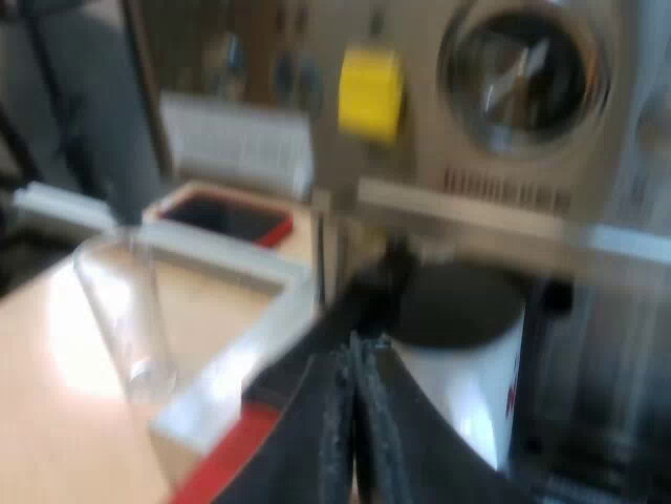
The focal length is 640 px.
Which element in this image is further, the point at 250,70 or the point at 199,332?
the point at 199,332

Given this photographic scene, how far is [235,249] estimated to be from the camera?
23.43 inches

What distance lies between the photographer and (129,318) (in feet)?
1.460

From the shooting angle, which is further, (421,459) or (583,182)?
(583,182)

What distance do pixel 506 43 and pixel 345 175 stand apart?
7.1cm

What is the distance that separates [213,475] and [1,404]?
0.371 m

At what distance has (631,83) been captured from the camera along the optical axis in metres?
0.170

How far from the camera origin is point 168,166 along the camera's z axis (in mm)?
268

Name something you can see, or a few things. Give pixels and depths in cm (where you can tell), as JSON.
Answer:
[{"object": "wooden table", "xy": [63, 420], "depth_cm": 47.2}, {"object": "mug", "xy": [461, 389], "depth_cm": 27.9}, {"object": "clear measuring glass", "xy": [125, 315]}]

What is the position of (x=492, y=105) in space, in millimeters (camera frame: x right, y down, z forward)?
(43, -46, 189)

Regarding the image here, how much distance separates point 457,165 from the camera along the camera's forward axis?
20.2cm

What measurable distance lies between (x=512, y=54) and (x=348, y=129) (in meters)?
0.059

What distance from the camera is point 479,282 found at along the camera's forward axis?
0.317m

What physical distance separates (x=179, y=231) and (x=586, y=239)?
50.1 centimetres

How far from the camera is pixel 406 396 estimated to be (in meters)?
0.088

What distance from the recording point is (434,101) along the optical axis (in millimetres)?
195

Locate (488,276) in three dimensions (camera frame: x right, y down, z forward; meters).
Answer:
(0.072, 0.007, 0.321)

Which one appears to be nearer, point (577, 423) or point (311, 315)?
point (577, 423)
